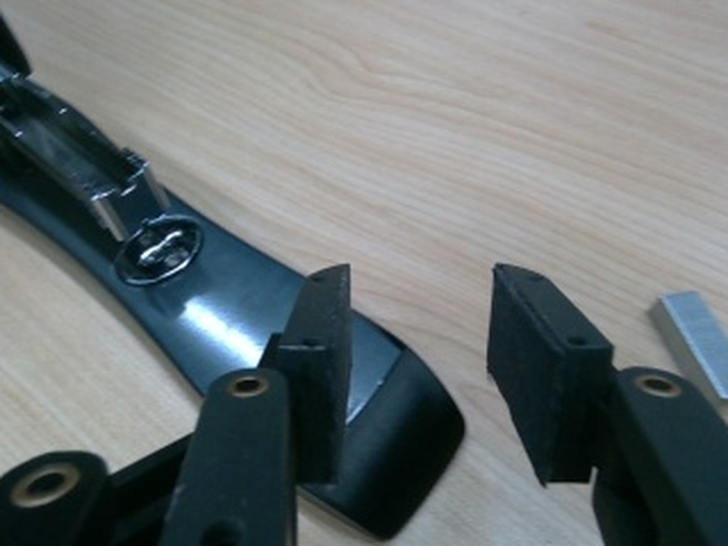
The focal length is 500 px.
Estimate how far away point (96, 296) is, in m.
0.168
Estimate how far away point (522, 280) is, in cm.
9.2
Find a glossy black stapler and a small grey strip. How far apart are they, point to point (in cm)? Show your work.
Glossy black stapler: at (208, 292), depth ~ 15.0 cm
Small grey strip: at (713, 367), depth ~ 14.0 cm
Gap in the image plane ~ 14.8 cm
Depth gap = 15.0 - 14.0 = 1.0 cm
Straight-line distance = sqrt(gap in the image plane**2 + depth gap**2) = sqrt(14.8**2 + 1.0**2) = 14.8 cm
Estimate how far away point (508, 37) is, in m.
0.261
